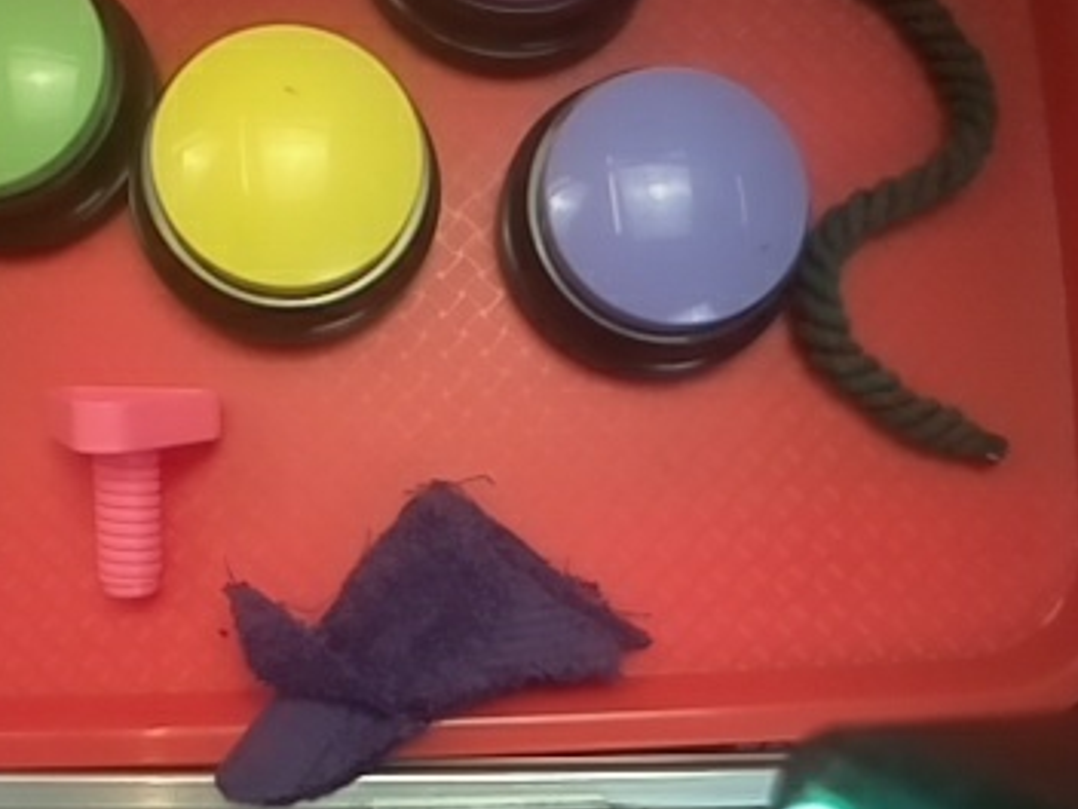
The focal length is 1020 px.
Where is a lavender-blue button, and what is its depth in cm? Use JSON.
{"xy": [663, 209], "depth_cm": 26.7}
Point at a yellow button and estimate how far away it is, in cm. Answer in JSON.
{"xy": [286, 167], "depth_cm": 26.4}
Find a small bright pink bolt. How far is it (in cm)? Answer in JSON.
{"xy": [133, 479], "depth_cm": 27.8}
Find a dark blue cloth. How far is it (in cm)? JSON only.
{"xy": [421, 623], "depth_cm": 27.2}
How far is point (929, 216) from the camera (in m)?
0.30
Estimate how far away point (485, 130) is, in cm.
30.1
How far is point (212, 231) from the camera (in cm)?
26.5
